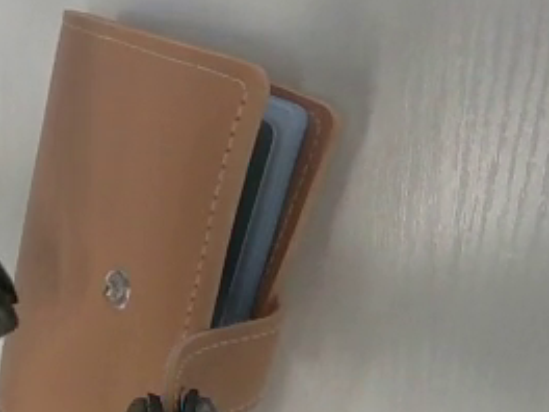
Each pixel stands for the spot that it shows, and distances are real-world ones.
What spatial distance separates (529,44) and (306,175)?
49 mm

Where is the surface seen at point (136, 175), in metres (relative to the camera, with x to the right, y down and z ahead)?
(-0.028, -0.006, 0.166)

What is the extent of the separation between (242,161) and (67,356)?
0.225 feet

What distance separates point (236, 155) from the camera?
149 millimetres

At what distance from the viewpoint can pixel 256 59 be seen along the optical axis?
7.48 inches

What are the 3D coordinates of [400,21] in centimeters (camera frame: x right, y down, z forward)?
(2.5, -3.7, 17.5)

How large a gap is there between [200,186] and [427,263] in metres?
0.05

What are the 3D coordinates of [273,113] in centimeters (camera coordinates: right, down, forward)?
(-0.1, -1.8, 16.2)

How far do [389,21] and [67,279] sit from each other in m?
0.09

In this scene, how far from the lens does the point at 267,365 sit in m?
0.18

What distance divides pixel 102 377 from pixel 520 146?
9.9 centimetres

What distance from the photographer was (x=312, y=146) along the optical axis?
176 millimetres

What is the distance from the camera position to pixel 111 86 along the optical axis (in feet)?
0.57

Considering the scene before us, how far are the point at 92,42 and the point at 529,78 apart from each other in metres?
0.09

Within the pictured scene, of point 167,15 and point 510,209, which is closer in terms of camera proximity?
point 510,209

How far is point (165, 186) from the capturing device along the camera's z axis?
6.31 inches

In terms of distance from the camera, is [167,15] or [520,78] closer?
[520,78]

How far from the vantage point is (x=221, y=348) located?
0.16m

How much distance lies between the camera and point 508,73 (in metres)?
0.17

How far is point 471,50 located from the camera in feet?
0.55
